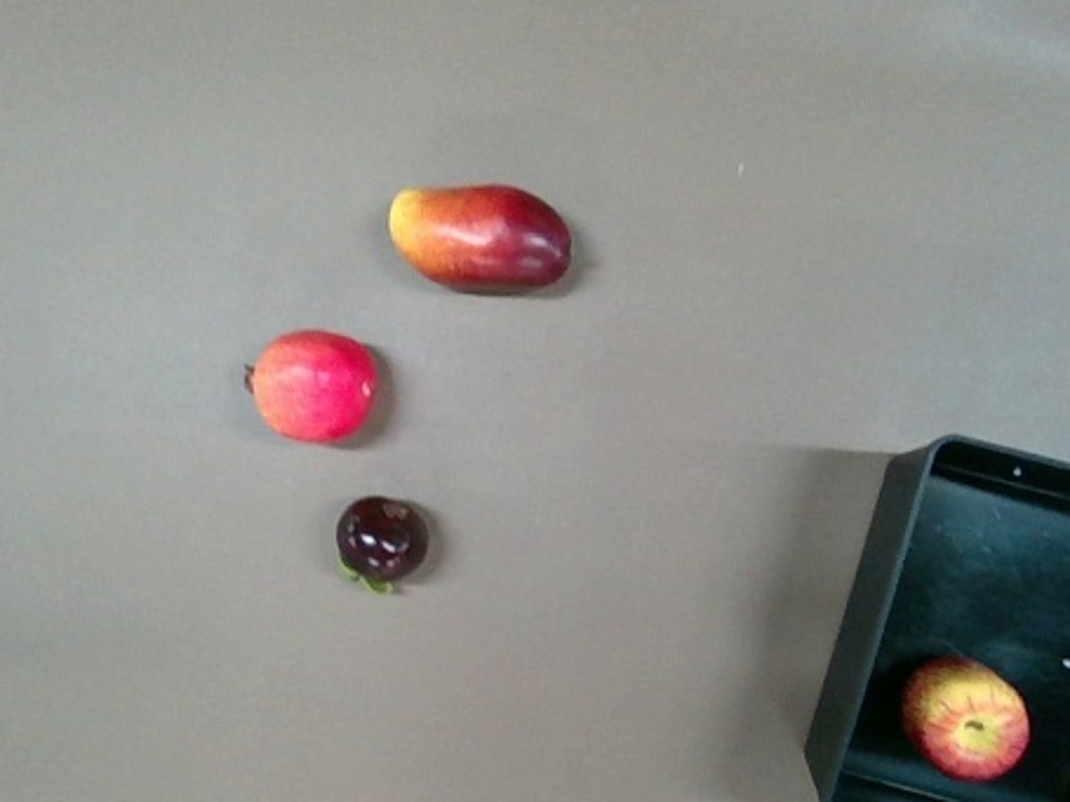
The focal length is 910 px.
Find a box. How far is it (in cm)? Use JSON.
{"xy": [1000, 551], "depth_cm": 60.9}
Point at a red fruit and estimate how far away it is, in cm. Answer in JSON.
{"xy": [311, 382], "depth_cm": 57.7}
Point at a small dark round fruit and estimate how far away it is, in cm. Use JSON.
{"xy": [379, 535], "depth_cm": 59.7}
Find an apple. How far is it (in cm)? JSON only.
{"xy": [965, 711], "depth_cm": 55.7}
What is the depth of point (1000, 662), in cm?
61.5
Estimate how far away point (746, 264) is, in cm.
61.2
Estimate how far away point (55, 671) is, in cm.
68.2
